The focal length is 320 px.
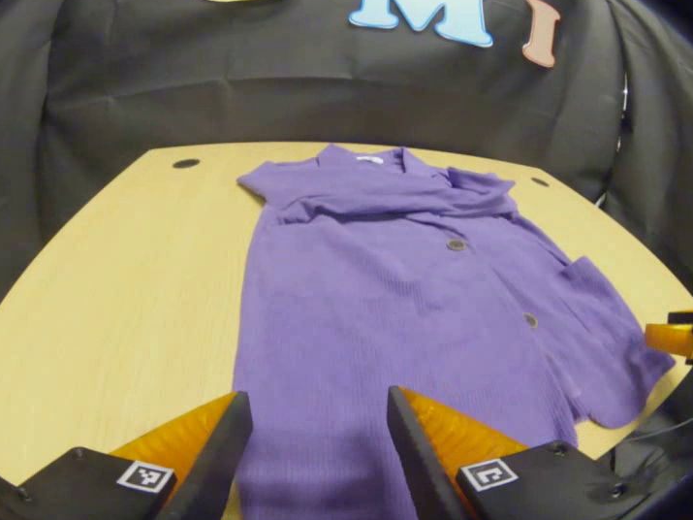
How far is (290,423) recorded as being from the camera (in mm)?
181

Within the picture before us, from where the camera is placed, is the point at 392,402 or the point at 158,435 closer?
the point at 158,435

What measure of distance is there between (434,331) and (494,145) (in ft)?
2.67

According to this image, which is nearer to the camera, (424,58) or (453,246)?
(453,246)

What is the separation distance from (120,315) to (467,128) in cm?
91.7

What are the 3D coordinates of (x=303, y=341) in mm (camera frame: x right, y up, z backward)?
(-34, -75, -242)

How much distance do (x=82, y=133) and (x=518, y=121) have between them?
1.34 metres

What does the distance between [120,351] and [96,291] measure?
106mm

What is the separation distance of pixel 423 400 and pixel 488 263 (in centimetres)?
26.4

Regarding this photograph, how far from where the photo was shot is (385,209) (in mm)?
411

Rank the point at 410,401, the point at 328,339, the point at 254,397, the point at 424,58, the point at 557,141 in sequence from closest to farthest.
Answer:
the point at 410,401
the point at 254,397
the point at 328,339
the point at 424,58
the point at 557,141

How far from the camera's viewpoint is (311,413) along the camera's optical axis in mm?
189

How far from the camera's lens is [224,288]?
0.29m

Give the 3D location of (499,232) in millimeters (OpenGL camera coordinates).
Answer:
(225, 46, -414)

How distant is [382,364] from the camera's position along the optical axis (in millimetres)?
229

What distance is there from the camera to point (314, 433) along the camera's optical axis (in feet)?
0.58

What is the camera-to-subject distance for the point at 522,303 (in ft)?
0.97

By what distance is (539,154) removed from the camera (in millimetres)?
833

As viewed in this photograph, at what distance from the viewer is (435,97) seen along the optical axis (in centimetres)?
69.9

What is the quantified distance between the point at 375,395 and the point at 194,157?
2.225 feet

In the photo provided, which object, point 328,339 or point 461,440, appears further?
point 328,339

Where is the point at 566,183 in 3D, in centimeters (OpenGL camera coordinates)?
(82.1, 31.8, -90.5)

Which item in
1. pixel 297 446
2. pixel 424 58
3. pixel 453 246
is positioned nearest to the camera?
pixel 297 446
